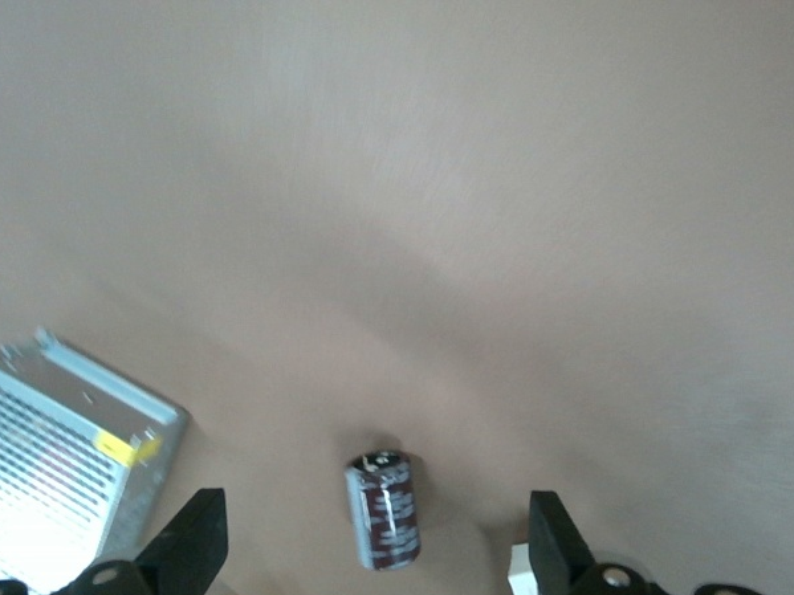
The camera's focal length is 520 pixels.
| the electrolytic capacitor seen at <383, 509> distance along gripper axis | 0.067 m |
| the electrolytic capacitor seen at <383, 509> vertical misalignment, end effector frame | down 0.028 m |
